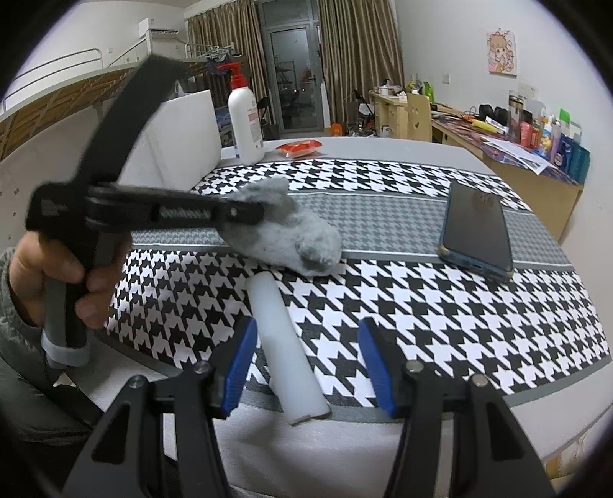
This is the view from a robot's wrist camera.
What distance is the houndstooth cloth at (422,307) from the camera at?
150 millimeters.
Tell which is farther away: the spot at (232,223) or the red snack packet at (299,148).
The red snack packet at (299,148).
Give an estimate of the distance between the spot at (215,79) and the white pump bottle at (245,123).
4025 millimeters.
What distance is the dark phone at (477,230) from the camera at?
184 millimeters.
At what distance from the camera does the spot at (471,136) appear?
540 millimeters.
